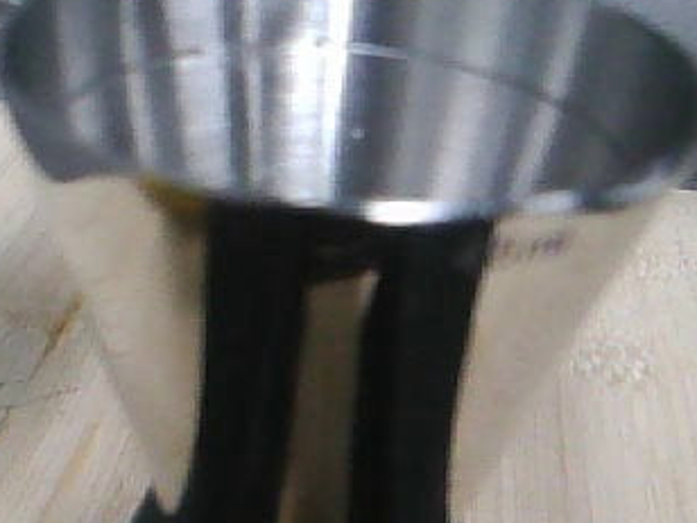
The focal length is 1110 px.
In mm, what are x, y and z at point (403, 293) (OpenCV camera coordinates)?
(3, 2, 58)

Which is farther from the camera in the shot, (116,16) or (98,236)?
(116,16)

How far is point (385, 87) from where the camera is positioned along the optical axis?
101 mm

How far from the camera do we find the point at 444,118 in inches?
3.98

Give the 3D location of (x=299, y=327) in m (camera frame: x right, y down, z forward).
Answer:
(-0.003, 0.004, 0.061)

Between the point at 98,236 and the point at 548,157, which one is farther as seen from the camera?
the point at 548,157

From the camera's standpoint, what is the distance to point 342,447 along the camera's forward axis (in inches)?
2.69

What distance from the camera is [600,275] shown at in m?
0.069

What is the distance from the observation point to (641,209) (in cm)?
6.8

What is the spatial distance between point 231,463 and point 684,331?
201 millimetres

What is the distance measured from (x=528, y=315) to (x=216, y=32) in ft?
0.142

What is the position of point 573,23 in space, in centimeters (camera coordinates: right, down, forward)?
(1.8, -2.0, 9.3)

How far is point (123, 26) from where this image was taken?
0.297ft

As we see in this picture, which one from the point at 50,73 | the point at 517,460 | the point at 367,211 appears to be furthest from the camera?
the point at 517,460

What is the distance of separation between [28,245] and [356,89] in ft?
0.582

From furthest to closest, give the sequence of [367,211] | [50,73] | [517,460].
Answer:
[517,460], [50,73], [367,211]

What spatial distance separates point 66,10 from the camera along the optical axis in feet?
0.282

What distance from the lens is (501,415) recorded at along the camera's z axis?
7.5 cm

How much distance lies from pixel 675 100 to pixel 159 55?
0.137ft

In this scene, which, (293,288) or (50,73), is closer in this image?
(293,288)

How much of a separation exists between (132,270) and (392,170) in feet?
0.143

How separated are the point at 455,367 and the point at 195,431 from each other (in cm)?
1.8

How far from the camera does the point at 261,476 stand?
0.072 meters
